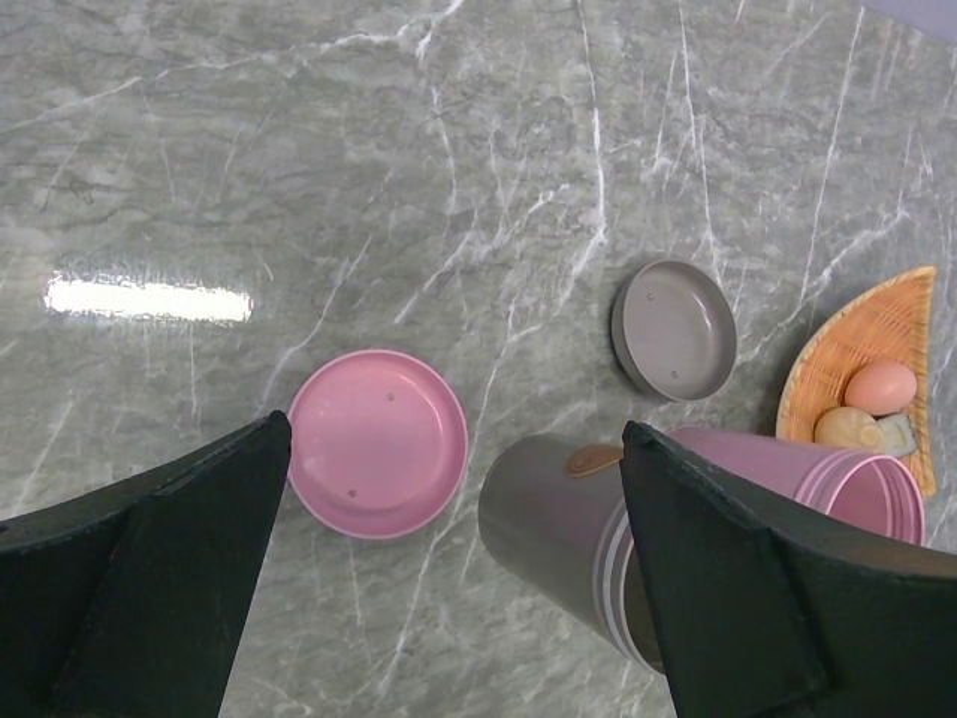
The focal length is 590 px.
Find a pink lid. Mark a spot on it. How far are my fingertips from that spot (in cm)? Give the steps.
Where the fingertips would meet: at (453, 432), depth ≈ 14.9 cm
Pink lid: at (380, 430), depth ≈ 37.0 cm
Forward = object depth − fingertip depth = 37.0 − 14.9 = 22.1 cm
Right of the fingertips ≈ -5.5 cm
Down from the fingertips ≈ 2.5 cm
Distance = √(forward² + right² + down²) = √(22.1² + (-5.5)² + 2.5²) = 22.9 cm
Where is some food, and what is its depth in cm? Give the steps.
Pixel: (882, 388)
Edges: (872, 415), (891, 362)
Apparent size = √((891 − 872)² + (415 − 362)²) = 56 px
True size ≈ 5.1 cm
Distance from the camera = focal length × true size / apparent size = 590 × 5.1 / 56 = 53.7 cm
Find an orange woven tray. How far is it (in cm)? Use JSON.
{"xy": [882, 325], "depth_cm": 54.6}
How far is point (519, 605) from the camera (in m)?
0.425
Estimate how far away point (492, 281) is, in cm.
41.1
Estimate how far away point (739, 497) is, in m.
0.094
